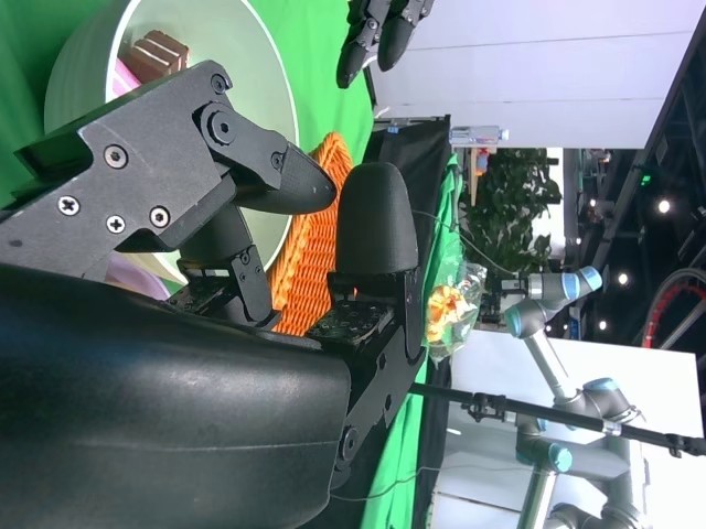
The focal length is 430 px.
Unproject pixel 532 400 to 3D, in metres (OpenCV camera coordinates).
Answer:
(0.743, 0.589, 1.830)

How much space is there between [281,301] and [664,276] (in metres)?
6.02

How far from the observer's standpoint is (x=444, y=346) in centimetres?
113.1

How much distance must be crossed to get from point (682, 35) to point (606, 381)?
5.730 feet

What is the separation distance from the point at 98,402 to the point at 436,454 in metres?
1.34

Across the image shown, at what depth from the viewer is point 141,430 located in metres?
0.07

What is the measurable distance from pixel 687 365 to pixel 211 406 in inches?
89.96

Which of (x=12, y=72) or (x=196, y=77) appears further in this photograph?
(x=12, y=72)

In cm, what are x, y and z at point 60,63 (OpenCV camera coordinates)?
(-16.0, -10.8, 22.7)

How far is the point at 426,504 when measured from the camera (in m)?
1.21

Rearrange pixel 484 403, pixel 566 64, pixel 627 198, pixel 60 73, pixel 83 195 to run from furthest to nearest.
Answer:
pixel 627 198, pixel 566 64, pixel 484 403, pixel 60 73, pixel 83 195

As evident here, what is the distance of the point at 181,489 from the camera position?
0.07m

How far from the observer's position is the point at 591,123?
101.96 inches

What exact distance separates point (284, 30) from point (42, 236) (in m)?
0.51

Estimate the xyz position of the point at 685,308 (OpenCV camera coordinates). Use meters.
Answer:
(3.743, 0.510, 4.859)

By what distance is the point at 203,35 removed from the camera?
1.002 ft

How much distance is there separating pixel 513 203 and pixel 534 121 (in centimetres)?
186.8

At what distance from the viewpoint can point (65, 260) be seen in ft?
0.27

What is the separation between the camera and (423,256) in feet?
3.59

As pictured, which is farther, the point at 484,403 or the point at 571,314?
the point at 571,314

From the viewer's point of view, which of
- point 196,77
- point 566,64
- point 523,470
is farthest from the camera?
point 566,64

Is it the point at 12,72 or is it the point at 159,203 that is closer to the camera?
the point at 159,203

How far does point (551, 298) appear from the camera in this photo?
1.21 metres
